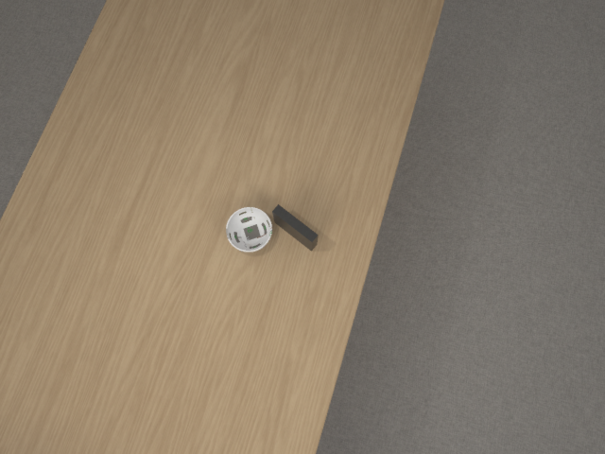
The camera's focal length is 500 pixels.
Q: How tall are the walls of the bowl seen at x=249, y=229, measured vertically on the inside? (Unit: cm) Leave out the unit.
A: 4.4
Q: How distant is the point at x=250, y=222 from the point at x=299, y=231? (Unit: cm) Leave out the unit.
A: 15.0
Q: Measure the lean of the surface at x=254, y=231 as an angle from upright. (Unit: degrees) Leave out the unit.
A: 88
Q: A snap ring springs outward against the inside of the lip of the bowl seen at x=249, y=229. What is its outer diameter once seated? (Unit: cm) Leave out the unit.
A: 9.7
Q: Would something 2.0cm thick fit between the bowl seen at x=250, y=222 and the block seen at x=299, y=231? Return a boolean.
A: False
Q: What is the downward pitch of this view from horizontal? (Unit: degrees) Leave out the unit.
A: 75
